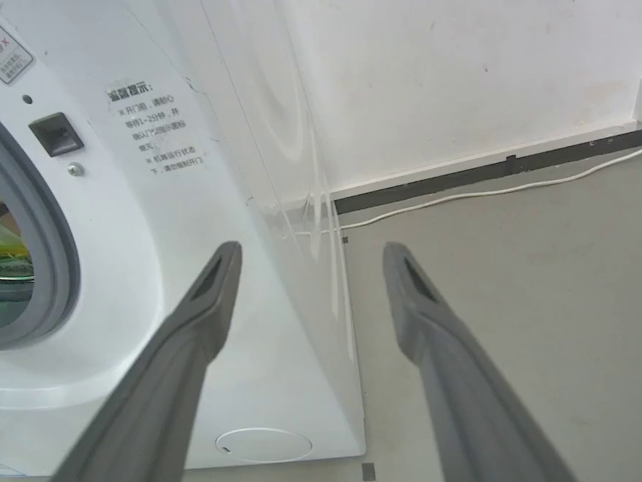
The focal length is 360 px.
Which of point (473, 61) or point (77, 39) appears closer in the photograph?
point (77, 39)

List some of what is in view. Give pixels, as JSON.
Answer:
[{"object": "washer", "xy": [131, 213]}, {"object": "grey ring", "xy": [59, 250]}]

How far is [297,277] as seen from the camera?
0.27 meters

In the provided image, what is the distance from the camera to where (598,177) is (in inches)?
28.61

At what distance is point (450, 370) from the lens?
0.07 metres

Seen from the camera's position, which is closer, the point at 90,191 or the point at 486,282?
the point at 90,191

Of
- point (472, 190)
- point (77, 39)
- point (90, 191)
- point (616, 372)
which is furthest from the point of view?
point (472, 190)

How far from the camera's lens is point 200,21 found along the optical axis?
6.57 inches

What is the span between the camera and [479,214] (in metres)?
0.74

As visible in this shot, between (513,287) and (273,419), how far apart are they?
0.45 m

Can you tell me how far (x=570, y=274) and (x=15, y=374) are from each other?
2.532ft

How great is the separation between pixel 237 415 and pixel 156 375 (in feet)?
1.14

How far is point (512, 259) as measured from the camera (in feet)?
2.11

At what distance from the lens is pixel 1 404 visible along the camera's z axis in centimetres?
36.4

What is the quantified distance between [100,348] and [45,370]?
85 millimetres

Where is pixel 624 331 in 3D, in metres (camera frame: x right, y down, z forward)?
(0.425, 0.127, 0.506)

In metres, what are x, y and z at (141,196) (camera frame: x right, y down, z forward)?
(-0.101, -0.025, 0.193)

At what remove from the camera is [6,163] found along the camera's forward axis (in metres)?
0.20
